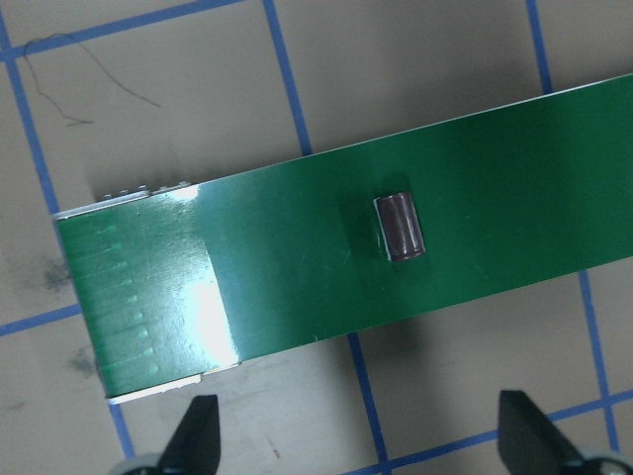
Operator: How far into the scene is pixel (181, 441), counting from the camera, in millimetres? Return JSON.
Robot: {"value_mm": 117}
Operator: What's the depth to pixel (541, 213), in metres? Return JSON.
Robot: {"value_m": 0.386}
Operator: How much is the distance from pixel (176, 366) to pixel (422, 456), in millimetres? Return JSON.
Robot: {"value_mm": 269}
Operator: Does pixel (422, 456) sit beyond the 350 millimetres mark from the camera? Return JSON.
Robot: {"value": true}
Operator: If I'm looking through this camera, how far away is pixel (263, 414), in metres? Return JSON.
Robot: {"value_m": 0.457}
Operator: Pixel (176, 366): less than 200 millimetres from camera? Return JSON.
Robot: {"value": false}
